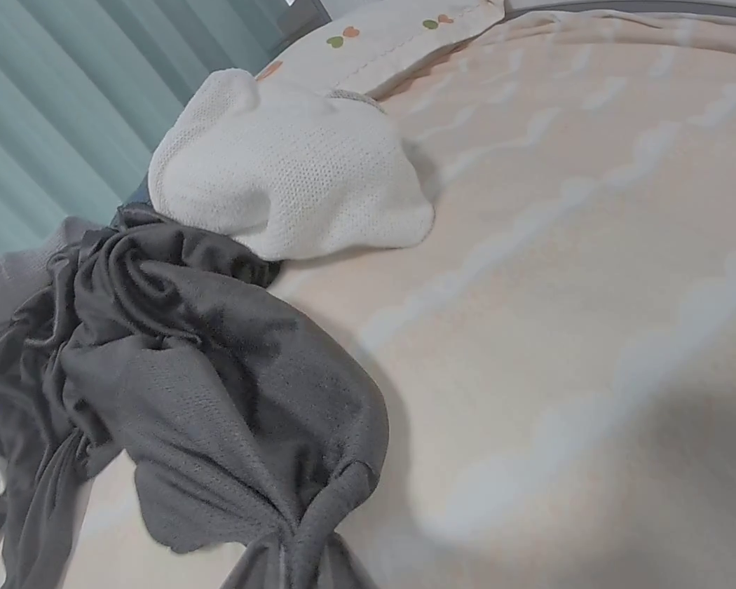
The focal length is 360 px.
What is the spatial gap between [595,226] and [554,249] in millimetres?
22

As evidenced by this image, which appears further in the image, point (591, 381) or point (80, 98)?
point (80, 98)

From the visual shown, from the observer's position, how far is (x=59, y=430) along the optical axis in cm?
17.3

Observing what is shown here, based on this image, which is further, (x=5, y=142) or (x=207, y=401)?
(x=5, y=142)

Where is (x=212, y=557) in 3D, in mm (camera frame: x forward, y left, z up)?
(97, 51, -91)

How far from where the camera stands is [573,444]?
88 mm

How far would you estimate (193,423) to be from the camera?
0.371ft

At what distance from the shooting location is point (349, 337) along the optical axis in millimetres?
156

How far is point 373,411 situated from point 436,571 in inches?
1.96

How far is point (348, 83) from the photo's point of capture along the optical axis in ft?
1.418

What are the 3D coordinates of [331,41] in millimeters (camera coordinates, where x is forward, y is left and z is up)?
(448, 34, 343)

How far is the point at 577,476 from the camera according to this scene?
0.266 feet

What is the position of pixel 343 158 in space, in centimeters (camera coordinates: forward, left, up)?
(17.6, 1.1, 6.6)

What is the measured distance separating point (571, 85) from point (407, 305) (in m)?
0.240

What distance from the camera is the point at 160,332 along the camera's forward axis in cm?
15.5

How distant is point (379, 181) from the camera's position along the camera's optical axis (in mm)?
181

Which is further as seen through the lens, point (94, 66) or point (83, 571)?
point (94, 66)

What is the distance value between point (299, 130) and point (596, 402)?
0.570 ft

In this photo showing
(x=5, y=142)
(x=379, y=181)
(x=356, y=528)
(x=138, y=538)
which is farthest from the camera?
(x=5, y=142)

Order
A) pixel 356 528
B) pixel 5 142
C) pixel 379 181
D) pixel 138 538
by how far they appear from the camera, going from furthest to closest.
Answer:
1. pixel 5 142
2. pixel 379 181
3. pixel 138 538
4. pixel 356 528

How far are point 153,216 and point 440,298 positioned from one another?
18.3 centimetres

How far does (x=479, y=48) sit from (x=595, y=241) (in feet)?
1.378

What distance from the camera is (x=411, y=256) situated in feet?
0.592
